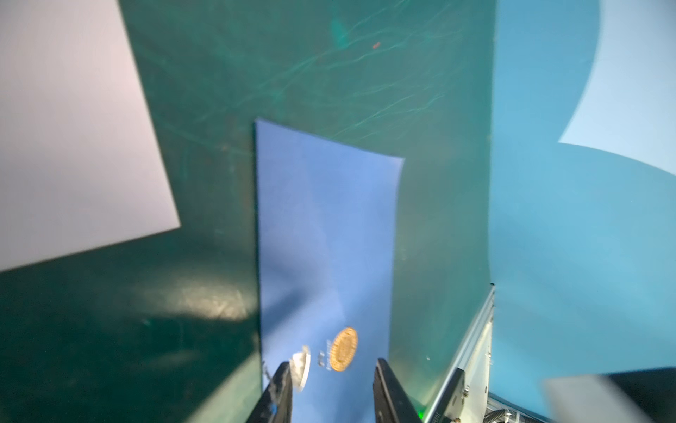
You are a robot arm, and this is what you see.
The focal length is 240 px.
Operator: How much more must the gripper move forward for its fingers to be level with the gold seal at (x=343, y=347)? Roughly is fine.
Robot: 4 cm
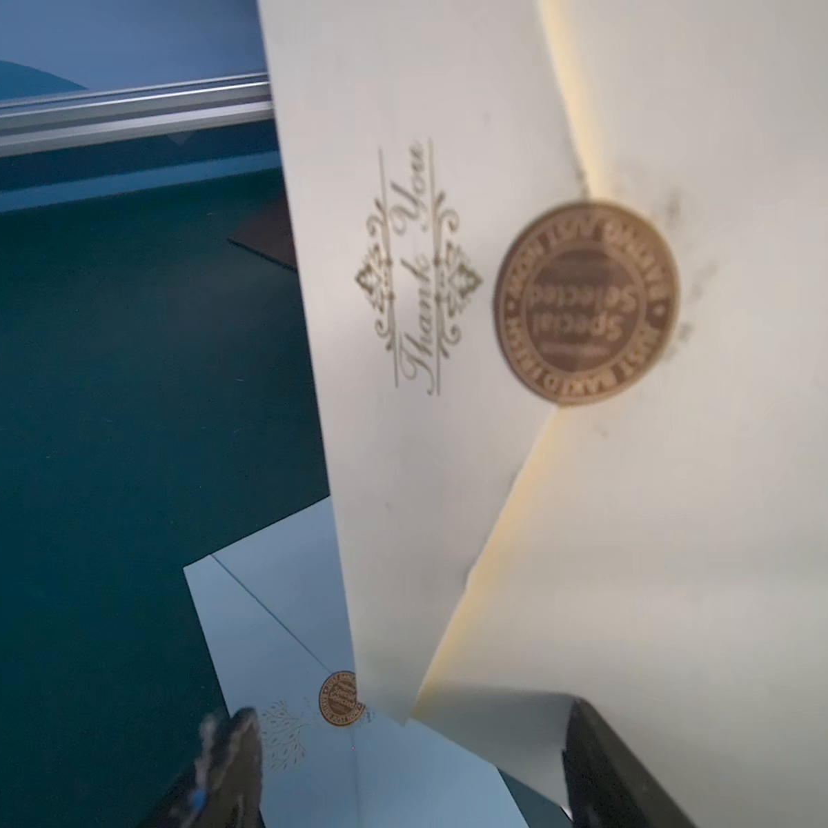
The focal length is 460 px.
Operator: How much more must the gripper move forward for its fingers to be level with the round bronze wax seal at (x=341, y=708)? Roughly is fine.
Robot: 10 cm
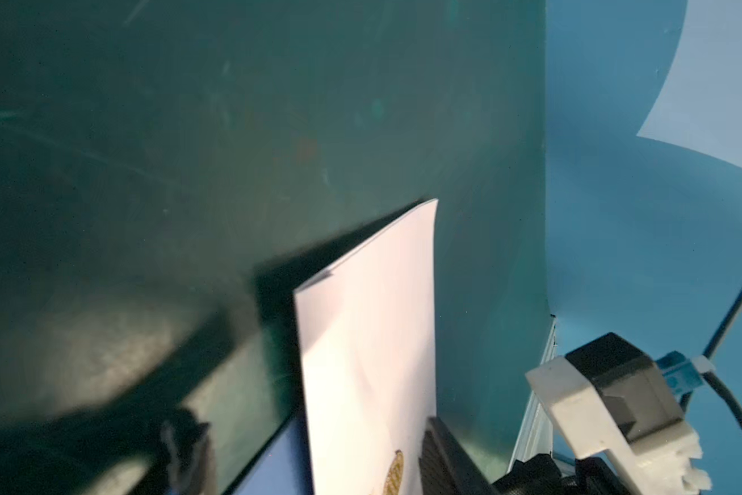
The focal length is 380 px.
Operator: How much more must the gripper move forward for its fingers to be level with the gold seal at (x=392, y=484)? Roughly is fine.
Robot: 4 cm
